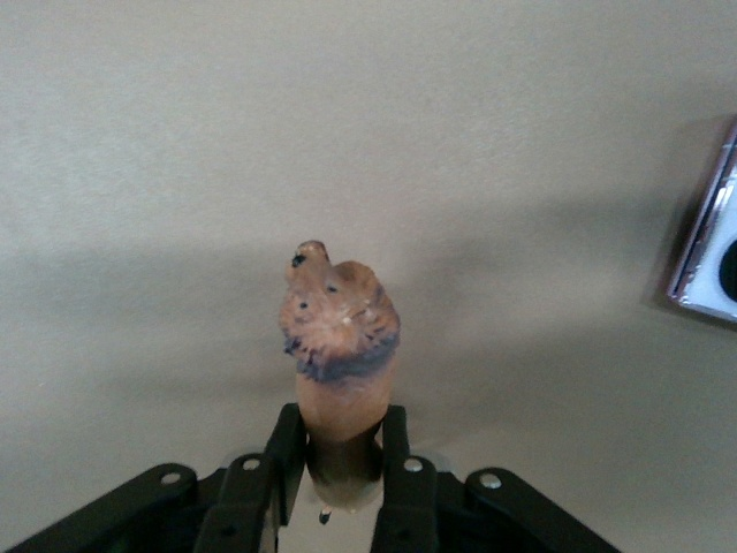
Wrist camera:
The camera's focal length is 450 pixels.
Determine whether the lion statue is narrower than 0.6 inches.
(1) No
(2) Yes
Answer: (1) No
Give me the depth of the lion statue.
(1) 4.3 inches
(2) 6.1 inches
Answer: (1) 4.3 inches
